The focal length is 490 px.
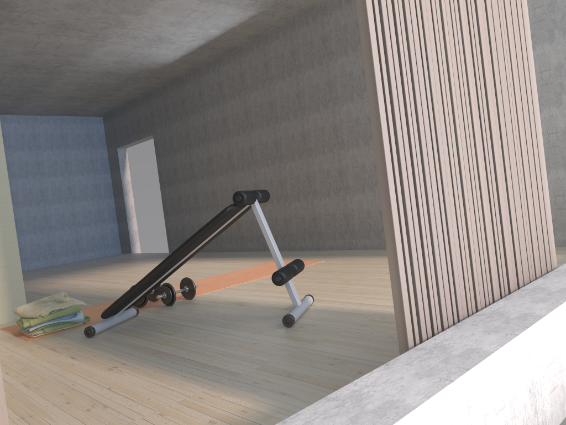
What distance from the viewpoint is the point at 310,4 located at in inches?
213

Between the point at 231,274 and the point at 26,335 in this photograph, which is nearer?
the point at 26,335

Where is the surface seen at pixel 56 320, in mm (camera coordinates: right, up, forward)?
(-1481, -705, 3200)

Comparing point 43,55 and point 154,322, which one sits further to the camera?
point 43,55

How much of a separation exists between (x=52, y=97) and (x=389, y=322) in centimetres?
728

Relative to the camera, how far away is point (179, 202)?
8.08 m

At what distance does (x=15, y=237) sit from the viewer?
152 inches

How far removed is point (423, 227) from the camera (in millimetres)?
1345

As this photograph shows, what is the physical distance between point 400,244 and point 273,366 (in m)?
0.98

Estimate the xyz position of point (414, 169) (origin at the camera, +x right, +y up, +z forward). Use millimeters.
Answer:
(359, 117, 1341)

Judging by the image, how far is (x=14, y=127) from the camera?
8.72 meters

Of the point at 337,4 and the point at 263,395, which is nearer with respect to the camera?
the point at 263,395

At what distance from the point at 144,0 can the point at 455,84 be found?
13.5 ft

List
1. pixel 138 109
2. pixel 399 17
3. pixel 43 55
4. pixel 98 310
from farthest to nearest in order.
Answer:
pixel 138 109 > pixel 43 55 > pixel 98 310 > pixel 399 17

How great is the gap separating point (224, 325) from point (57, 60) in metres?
4.91

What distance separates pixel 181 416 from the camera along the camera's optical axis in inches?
64.3

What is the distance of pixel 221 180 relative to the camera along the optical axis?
283 inches

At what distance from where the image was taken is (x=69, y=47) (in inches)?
227

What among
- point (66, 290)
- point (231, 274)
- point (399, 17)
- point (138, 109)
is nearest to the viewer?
point (399, 17)

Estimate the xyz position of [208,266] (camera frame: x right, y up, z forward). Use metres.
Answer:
(-0.88, -0.63, 5.77)

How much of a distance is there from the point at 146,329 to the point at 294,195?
3.43 metres

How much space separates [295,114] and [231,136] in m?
1.30

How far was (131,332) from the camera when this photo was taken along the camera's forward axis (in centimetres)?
293
